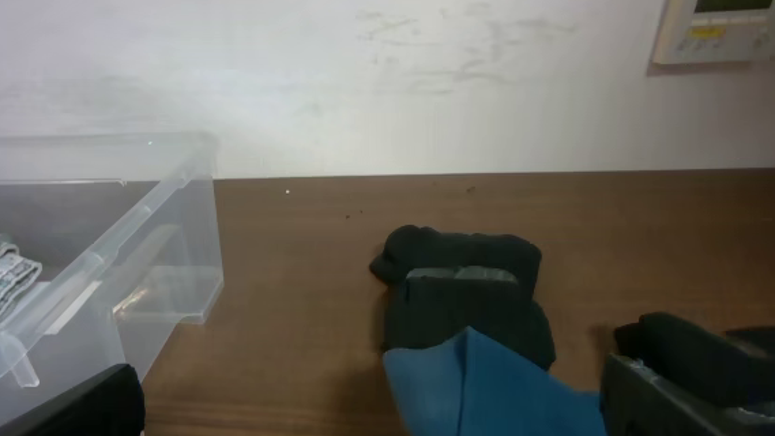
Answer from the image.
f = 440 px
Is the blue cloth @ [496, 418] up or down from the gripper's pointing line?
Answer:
down
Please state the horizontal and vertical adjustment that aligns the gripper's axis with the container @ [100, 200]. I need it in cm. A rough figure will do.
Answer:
24 cm to the left / 8 cm down
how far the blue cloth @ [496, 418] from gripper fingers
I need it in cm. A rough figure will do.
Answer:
about 13 cm
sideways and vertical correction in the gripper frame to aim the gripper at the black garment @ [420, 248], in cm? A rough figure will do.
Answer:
6 cm to the right / 11 cm down
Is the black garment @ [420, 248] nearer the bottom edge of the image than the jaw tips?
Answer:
no
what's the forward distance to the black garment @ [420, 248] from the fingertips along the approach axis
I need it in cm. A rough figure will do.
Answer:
about 29 cm
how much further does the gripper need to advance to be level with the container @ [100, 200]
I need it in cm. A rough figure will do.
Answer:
about 31 cm
